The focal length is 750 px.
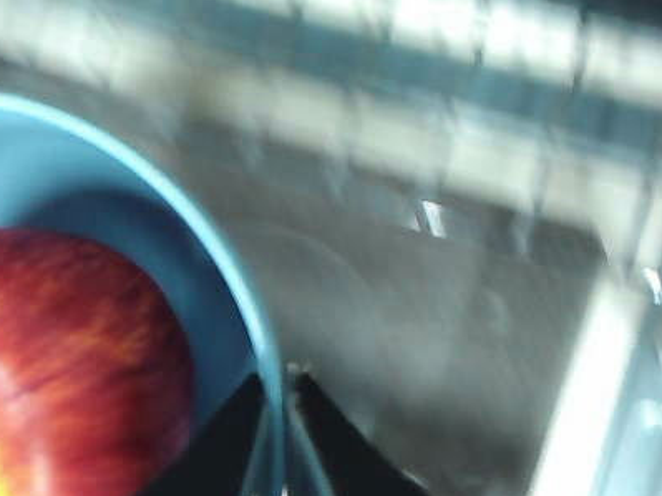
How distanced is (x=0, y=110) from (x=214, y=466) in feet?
0.28

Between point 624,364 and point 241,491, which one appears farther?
point 624,364

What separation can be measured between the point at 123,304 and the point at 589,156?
17.1 cm

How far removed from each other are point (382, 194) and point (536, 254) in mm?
55

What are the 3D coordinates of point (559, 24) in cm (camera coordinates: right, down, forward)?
(6.0, -5.9, 20.1)

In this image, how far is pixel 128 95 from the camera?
0.921ft

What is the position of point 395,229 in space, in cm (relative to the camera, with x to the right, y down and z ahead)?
(2.3, -0.6, 26.4)

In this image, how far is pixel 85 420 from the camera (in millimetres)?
131

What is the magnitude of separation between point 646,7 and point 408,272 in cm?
10.8

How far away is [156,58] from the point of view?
27.9 centimetres

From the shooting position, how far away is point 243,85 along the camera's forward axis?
0.27 meters

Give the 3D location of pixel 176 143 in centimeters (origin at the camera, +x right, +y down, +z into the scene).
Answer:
(-5.8, -3.9, 27.8)

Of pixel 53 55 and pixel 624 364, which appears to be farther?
pixel 53 55

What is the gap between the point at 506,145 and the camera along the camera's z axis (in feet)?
0.85

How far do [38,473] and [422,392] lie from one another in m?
0.16

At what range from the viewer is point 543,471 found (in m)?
0.25

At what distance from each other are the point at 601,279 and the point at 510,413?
54mm

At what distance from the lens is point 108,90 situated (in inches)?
11.09

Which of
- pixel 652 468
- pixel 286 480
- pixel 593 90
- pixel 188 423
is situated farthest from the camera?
pixel 652 468

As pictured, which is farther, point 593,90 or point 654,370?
point 654,370

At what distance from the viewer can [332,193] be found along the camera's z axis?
0.879ft

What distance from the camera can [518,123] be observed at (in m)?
0.26

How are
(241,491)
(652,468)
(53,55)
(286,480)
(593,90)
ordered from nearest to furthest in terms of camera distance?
1. (241,491)
2. (286,480)
3. (593,90)
4. (652,468)
5. (53,55)
